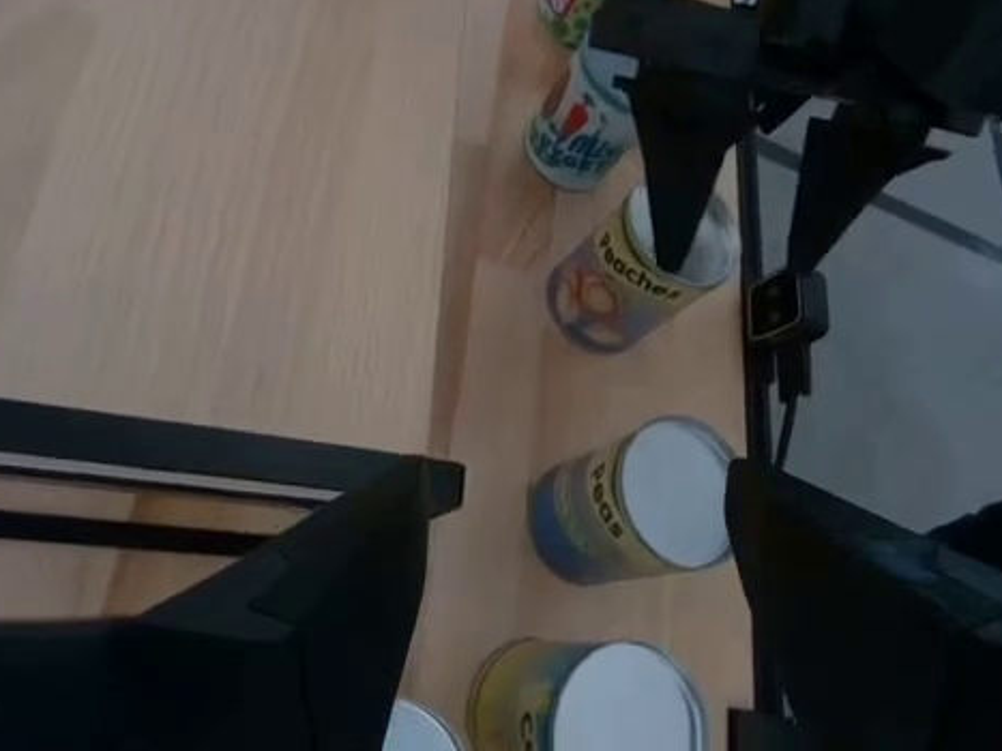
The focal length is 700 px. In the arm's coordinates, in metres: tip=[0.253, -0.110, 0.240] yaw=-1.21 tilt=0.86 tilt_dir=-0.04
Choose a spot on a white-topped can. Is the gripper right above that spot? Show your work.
White-topped can: at (569, 696)
Spot straight below the gripper: (409, 578)
Offset right in the picture ≈ 0.079 m
Offset up in the picture ≈ -0.032 m
Picture right, in the arm's axes = (cos(yaw), sin(yaw)) = (cos(-1.21), sin(-1.21)) = (0.353, -0.936)
Picture up, in the arm's axes = (-sin(yaw), cos(yaw)) = (0.936, 0.353)
Move = offset right × picture right + offset up × picture up = 0.079 × (0.353, -0.936) + (-0.032) × (0.936, 0.353) = (-0.002, -0.085) m
Goal = tip + move = (0.253, -0.110) + (-0.002, -0.085) = (0.251, -0.195) m
Length of the move = √((-0.002)² + (-0.085)²) = 0.085 m
Lined up (within 0.02 m)? 0.085 ≥ 0.02, so no
